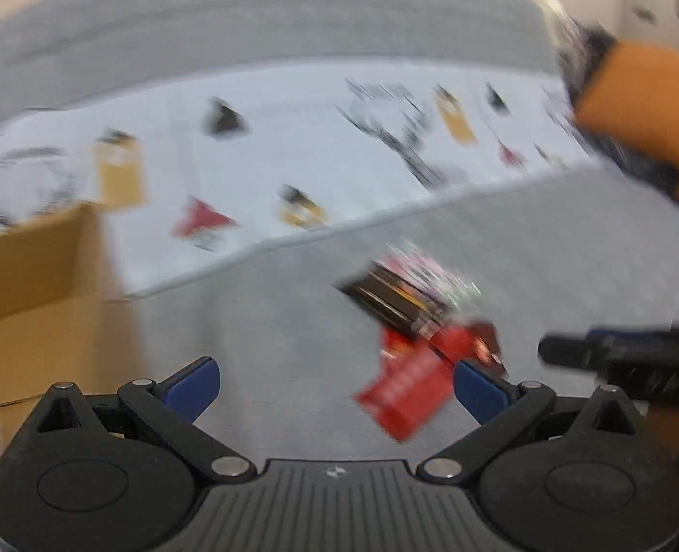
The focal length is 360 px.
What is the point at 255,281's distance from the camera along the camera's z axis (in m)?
0.399

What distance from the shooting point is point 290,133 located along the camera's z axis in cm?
52.3

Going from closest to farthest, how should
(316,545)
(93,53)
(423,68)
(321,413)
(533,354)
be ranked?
1. (316,545)
2. (321,413)
3. (533,354)
4. (93,53)
5. (423,68)

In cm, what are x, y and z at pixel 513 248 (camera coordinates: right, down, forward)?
(23.8, -3.8, 45.6)

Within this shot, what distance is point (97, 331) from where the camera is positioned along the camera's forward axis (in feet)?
0.656

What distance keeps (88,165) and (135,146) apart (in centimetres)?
7.5

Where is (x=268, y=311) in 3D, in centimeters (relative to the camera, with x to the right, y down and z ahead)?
(-7.2, 3.6, 36.5)

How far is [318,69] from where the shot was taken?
0.550 m

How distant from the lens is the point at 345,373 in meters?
0.305

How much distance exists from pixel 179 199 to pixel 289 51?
316 millimetres

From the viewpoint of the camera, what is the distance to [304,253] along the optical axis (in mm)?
440

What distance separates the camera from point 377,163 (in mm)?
567

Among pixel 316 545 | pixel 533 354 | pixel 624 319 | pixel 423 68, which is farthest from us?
pixel 423 68

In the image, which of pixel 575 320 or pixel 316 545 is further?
pixel 575 320

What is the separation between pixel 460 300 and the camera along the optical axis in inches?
14.75

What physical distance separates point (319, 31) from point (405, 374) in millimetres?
581

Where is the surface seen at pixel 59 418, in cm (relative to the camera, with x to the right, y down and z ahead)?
(-7.7, 3.9, 7.2)

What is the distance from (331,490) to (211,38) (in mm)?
626

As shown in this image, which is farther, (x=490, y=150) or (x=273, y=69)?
(x=490, y=150)

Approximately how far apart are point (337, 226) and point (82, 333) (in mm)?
364

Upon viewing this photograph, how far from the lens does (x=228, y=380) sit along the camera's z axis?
0.295 metres

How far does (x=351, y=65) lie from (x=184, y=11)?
12.32 inches

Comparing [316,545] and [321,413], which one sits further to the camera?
[321,413]
